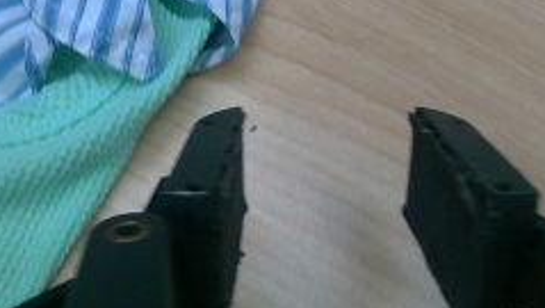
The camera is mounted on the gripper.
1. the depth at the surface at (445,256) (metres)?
0.085 m
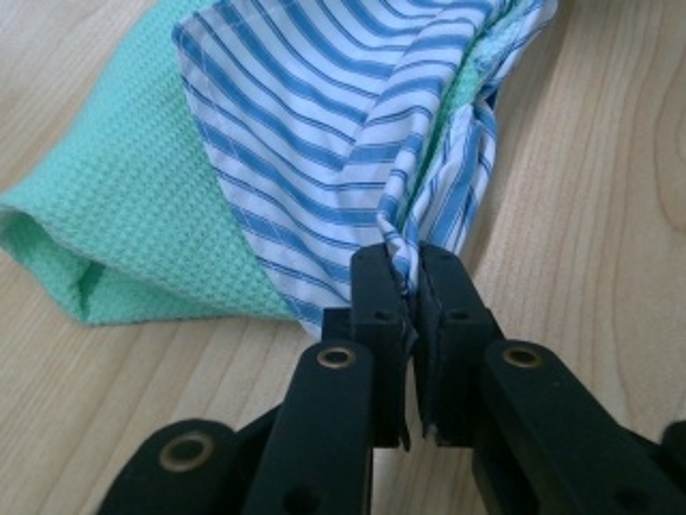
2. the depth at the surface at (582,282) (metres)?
0.117 m
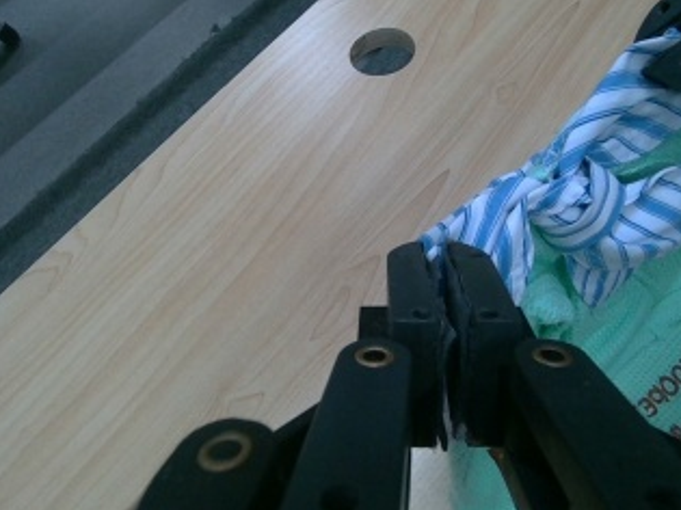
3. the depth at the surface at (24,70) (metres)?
1.329 m
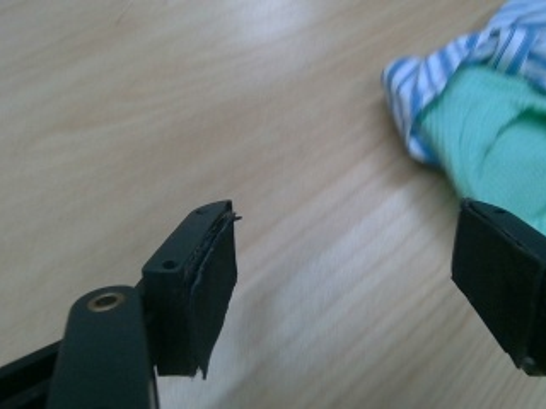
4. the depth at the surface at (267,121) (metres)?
0.175 m
